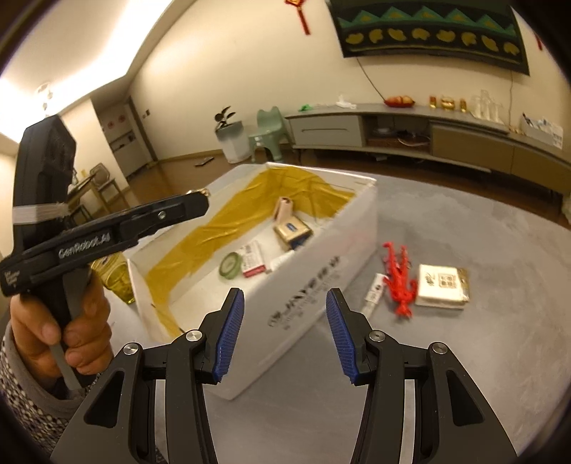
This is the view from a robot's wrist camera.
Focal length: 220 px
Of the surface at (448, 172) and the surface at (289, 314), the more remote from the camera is the surface at (448, 172).
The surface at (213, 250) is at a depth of 386 millimeters.
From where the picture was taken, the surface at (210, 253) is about 382 millimeters away.
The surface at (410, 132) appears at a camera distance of 1290 millimeters.
